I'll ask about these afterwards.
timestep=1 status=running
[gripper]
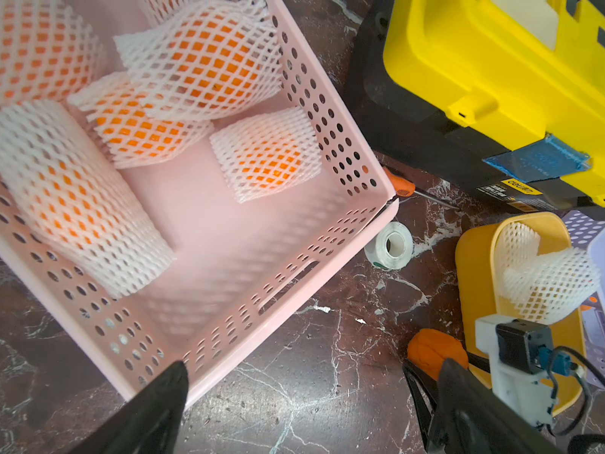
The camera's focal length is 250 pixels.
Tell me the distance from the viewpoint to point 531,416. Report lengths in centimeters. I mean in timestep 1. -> 22.0 cm
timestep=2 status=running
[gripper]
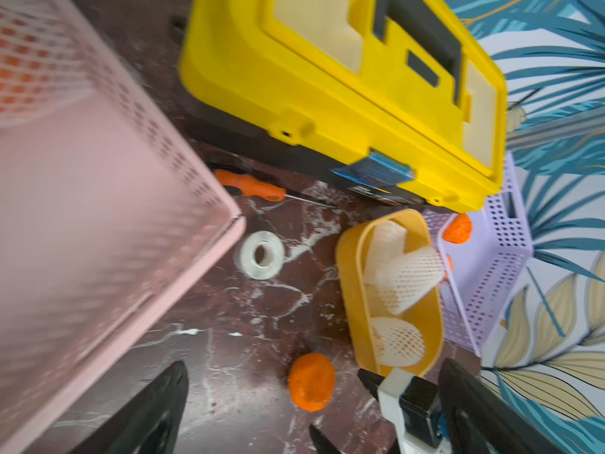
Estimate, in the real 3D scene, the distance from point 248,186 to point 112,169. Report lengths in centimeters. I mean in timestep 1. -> 10.6 cm
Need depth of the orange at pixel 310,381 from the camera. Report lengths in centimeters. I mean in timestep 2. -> 32.0 cm
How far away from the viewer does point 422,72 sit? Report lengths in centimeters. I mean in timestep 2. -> 21.9 cm
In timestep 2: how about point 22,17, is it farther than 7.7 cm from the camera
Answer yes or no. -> yes
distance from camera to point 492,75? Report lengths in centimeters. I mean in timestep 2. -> 28.7 cm
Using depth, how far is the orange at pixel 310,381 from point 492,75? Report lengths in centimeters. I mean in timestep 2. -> 40.9 cm
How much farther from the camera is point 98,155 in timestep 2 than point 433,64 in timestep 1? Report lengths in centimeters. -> 7.9 cm
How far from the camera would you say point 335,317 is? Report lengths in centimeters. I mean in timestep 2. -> 39.0 cm
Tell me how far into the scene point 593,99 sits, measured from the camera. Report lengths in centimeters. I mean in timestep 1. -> 17.9 cm
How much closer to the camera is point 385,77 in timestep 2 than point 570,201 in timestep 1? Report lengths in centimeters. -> 9.9 cm
